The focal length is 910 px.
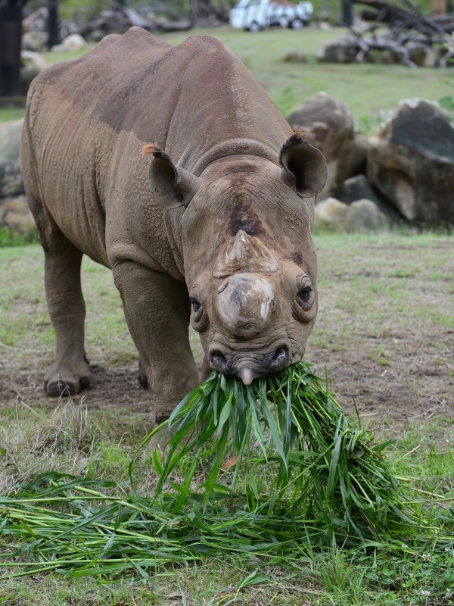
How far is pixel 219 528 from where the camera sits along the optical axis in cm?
359

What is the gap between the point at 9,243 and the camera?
1143 cm

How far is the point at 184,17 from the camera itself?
118 feet

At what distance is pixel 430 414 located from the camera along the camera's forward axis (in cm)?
524

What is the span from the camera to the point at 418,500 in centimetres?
376

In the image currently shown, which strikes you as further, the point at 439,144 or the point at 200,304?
the point at 439,144

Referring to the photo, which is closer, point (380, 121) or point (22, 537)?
point (22, 537)

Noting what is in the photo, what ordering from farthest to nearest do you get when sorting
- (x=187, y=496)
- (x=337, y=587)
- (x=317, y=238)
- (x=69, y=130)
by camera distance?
(x=317, y=238)
(x=69, y=130)
(x=187, y=496)
(x=337, y=587)

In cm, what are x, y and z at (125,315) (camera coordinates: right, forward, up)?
(-54, 488, -7)

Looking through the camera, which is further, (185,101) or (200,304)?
(185,101)

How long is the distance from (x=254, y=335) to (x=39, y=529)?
1197mm

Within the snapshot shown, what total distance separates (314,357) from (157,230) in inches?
88.6

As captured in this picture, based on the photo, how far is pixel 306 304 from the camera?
3.65 metres

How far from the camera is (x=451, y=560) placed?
3287 mm

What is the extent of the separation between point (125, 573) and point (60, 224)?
3.00m

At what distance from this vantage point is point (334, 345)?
6.62 meters

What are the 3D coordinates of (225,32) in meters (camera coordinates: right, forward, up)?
(-0.06, 30.23, 8.98)

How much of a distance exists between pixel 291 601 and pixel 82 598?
2.48 ft

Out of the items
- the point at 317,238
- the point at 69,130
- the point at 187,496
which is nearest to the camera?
the point at 187,496

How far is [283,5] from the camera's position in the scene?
104 ft

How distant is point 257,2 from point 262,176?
29.6 metres

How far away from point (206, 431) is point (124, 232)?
1.44 metres

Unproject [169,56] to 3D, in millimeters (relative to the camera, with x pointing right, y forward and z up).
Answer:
(-314, 5000, 1356)
